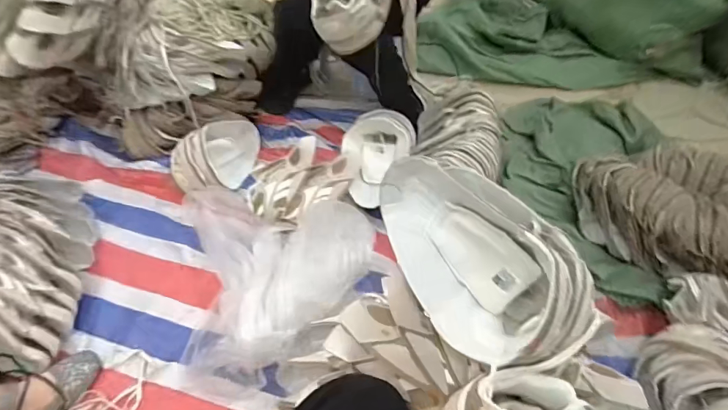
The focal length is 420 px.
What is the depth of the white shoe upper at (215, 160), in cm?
108.7
